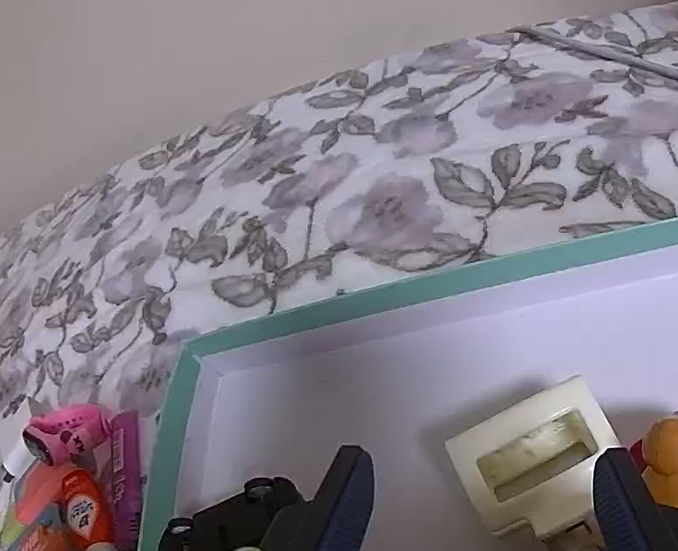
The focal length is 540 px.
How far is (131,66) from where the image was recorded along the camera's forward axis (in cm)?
52.6

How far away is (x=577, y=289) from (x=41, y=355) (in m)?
0.409

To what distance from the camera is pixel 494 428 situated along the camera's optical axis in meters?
0.160

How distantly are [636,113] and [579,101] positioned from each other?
41mm

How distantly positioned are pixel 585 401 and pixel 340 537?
0.099 m

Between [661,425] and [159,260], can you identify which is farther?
[159,260]

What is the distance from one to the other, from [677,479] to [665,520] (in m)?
0.064

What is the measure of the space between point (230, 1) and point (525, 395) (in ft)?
1.482

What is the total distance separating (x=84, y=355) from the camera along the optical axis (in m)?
0.366

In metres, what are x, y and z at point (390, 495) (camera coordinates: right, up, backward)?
(0.017, -0.085, -0.195)

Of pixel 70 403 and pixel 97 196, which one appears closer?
pixel 70 403

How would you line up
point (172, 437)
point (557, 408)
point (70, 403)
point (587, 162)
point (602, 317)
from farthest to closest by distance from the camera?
point (70, 403)
point (587, 162)
point (172, 437)
point (602, 317)
point (557, 408)

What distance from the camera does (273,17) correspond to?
471mm

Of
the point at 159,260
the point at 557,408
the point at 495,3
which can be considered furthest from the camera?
the point at 495,3

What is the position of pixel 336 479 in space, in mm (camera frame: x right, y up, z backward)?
(-2, -41, -105)

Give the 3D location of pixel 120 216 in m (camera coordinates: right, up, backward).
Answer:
(-0.214, 0.058, -0.488)

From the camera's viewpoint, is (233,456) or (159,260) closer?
(233,456)

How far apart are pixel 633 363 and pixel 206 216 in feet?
1.041

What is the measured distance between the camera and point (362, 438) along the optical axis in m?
0.217

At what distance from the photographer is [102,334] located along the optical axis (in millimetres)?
367

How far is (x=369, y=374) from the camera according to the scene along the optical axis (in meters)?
0.236

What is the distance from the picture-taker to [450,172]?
30.4 cm

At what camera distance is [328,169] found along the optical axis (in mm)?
365
